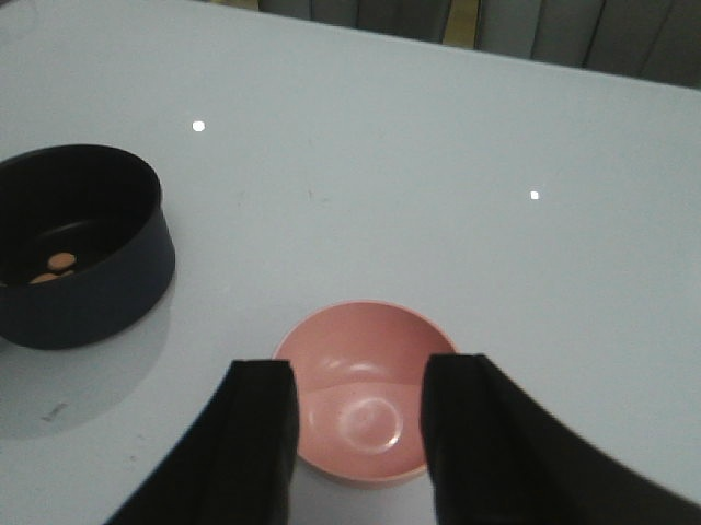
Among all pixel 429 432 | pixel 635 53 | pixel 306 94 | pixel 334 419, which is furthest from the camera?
pixel 635 53

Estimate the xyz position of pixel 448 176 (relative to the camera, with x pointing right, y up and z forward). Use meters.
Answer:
(0.115, 0.083, 0.613)

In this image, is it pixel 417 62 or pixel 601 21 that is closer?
pixel 417 62

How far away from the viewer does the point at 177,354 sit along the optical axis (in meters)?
0.44

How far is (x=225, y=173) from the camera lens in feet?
2.01

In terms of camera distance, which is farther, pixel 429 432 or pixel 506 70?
pixel 506 70

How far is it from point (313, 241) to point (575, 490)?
468 millimetres

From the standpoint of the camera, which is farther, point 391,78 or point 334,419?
point 391,78

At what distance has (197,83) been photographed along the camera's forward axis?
2.484ft

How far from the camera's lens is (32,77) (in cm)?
76.2

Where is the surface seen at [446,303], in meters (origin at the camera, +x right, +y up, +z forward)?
(0.088, -0.048, 0.479)

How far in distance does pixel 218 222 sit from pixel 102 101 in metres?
0.31

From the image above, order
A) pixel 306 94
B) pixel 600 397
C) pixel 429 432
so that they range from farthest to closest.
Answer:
1. pixel 306 94
2. pixel 600 397
3. pixel 429 432

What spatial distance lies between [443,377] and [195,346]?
368 millimetres

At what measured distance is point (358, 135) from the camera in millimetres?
672

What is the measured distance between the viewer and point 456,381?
0.329ft

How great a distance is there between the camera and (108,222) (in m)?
0.53

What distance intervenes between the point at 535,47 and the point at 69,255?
1.03 metres

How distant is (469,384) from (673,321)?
1.489ft

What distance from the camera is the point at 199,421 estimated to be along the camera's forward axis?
0.297ft

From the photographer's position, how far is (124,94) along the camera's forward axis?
73.2cm

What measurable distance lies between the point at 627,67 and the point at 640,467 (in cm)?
97.2

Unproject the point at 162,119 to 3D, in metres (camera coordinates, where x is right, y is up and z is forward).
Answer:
(-0.235, 0.166, 0.690)
